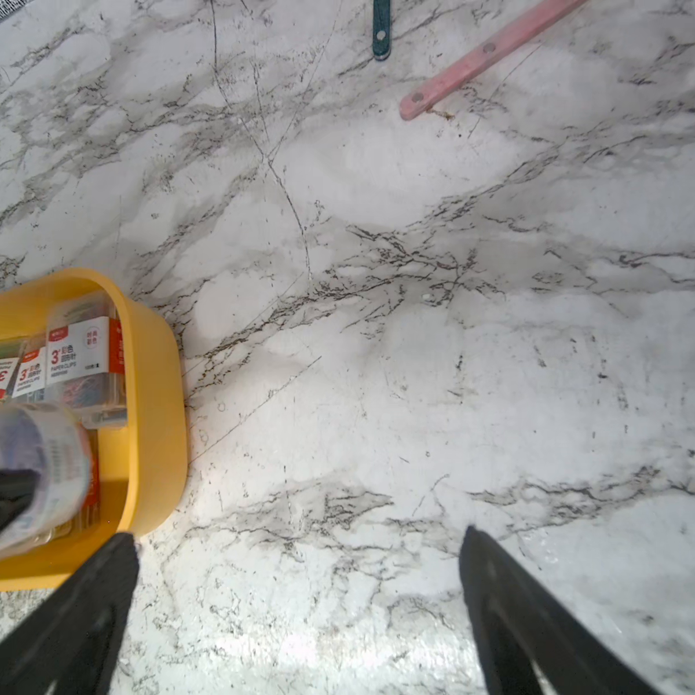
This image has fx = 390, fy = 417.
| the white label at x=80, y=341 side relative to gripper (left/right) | left |
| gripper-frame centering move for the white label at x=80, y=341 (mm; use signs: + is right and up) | (-137, -22) |
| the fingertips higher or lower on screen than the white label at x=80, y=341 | lower |
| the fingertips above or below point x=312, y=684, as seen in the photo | above |
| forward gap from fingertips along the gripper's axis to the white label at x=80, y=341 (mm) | 151 |
